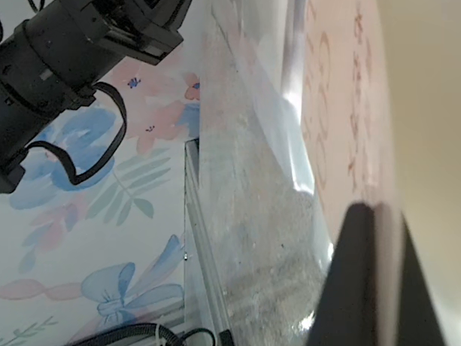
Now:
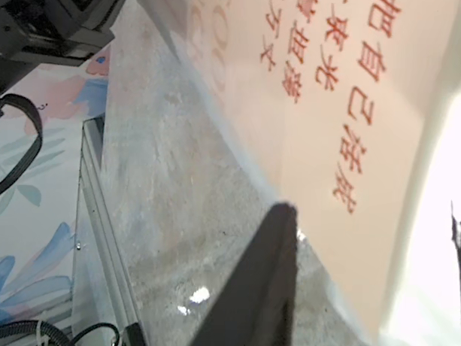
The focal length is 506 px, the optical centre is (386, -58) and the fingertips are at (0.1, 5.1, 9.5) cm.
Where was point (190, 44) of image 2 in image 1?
[246, 65]
